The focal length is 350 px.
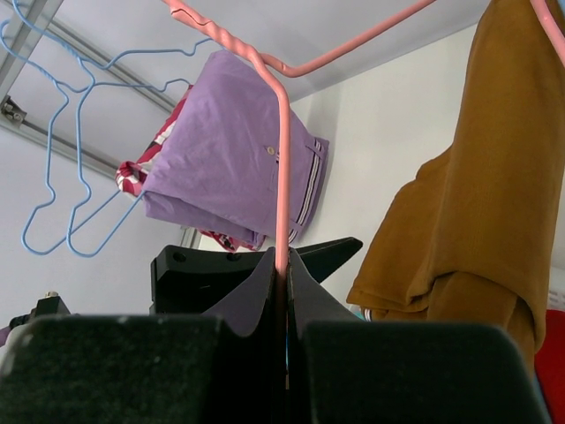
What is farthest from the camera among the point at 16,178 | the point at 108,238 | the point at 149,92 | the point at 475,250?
the point at 149,92

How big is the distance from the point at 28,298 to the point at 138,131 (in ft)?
1.54

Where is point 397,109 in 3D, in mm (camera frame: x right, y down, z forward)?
(205, -192, 633)

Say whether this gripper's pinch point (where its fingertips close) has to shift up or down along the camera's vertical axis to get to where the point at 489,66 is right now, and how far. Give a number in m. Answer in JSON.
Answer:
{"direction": "up", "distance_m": 0.102}

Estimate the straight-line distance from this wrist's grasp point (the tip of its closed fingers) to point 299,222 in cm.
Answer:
46.5

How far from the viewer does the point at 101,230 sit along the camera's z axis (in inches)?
31.90

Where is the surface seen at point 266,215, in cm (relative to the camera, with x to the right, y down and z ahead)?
(-3.3, 0.2, 55.6)

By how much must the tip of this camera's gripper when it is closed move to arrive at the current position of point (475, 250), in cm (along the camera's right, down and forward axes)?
(9.0, 0.0, 1.2)

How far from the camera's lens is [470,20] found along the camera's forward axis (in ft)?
2.00

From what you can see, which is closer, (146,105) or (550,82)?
(550,82)

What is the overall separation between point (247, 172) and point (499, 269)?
41.2cm

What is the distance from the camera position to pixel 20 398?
3.0cm

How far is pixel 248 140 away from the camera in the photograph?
531mm

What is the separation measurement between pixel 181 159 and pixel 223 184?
0.226 ft

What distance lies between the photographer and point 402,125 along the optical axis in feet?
2.00

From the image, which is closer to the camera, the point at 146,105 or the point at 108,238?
the point at 108,238

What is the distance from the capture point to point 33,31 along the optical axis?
0.39 m

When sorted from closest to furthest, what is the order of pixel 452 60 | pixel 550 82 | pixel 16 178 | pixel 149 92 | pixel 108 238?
1. pixel 550 82
2. pixel 452 60
3. pixel 16 178
4. pixel 108 238
5. pixel 149 92

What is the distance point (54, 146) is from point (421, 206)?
70.5cm

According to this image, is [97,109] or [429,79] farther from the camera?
[97,109]

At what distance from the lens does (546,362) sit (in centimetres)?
28.2

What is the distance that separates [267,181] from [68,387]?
52.8cm

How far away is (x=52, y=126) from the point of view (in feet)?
2.29

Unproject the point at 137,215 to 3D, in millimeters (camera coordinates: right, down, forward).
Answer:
(-382, 3, 882)

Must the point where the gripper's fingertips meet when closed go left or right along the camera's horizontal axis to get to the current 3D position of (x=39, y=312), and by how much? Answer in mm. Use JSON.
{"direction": "left", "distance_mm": 100}

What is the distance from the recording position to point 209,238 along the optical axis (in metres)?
0.87

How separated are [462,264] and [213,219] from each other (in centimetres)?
40.3
